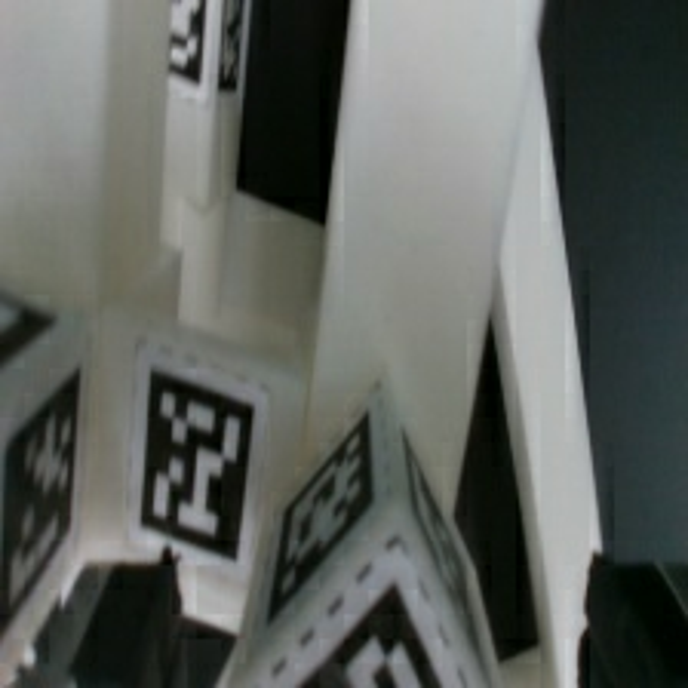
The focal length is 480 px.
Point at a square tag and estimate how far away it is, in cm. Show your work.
Location: (198, 431)
Edges: (132, 450), (258, 463)
Apparent size = √((258 - 132)² + (463 - 450)²) = 127 px
True size ≈ 2.5 cm
Distance from the camera = focal length · true size / apparent size = 480 · 2.5 / 127 = 9.4 cm
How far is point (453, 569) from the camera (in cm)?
7.9
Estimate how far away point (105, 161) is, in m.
0.090
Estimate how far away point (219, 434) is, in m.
0.096
